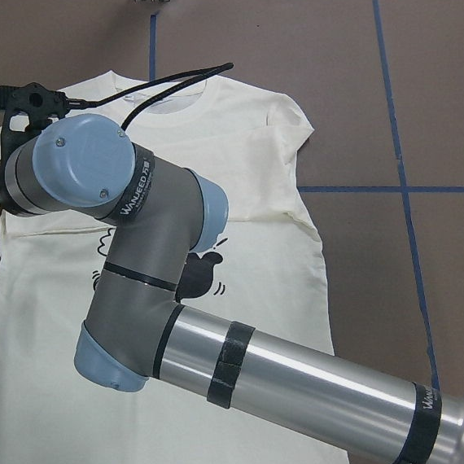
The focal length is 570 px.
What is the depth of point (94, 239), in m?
0.862
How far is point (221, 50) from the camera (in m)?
0.998
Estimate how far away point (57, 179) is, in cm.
46.2
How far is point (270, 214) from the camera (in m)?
0.868
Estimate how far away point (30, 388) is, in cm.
79.0
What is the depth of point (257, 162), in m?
0.902
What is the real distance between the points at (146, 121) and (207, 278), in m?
0.288
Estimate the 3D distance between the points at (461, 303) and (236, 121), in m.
0.444
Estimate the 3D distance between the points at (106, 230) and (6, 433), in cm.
31.9
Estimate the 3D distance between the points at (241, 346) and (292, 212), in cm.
41.4
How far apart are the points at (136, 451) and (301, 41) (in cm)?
74.2
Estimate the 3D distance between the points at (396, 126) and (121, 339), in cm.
66.2
